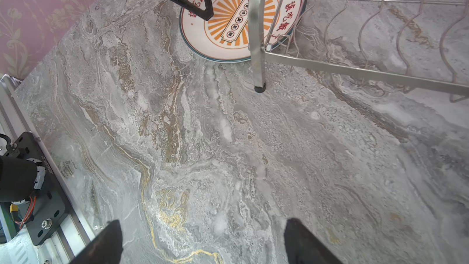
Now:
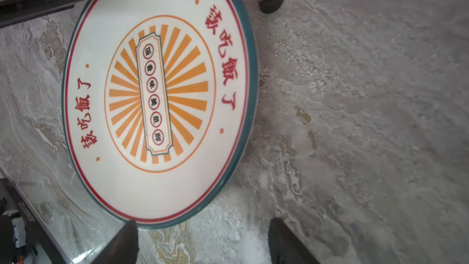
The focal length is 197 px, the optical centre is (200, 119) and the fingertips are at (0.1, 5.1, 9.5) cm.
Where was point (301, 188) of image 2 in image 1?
[255, 194]
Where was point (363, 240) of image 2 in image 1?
[275, 224]
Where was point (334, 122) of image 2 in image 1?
[277, 167]
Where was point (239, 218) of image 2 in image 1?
[219, 202]
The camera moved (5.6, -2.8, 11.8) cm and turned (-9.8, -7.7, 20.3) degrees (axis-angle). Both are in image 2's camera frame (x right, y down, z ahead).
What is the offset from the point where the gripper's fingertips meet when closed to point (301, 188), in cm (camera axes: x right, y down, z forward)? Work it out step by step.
In image 1: (255, 194)
Lens distortion: small, but non-square pixels can throw off triangulation
Depth ~ 12.0 cm
Right of the camera ~ 6.2 cm
Down from the camera ~ 3.9 cm
Offset = (right, down, depth) - fingertips = (6.2, 3.9, 12.0) - (0.1, 5.1, 9.5) = (6.1, -1.2, 2.5) cm
If I closed now, would that point be between the fingertips? no
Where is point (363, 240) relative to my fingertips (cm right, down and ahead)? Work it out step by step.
In image 1: (275, 224)
Lens distortion: small
Corrected for the turn = (275, 224) rotated by (9.8, 7.7, -20.3) degrees = (328, 154)
Shift in y = 154 - 240 = -86 px
Pixels from centre = 154 - 119 = 35 px
Depth = (focal length * move down - pixels from centre * move ahead) / shift = (197 * (-2.8) - 35 * 11.8) / (-86) = (-551.6 - 413) / (-86) = -964.6 / (-86) = 11.2 cm
Right of the camera ~ 9.2 cm
Down from the camera ~ 6.5 cm
Offset = (right, down, depth) - fingertips = (9.2, 6.5, 11.2) - (0.1, 5.1, 9.5) = (9.1, 1.4, 1.7) cm
If I closed now, would that point be between the fingertips? no
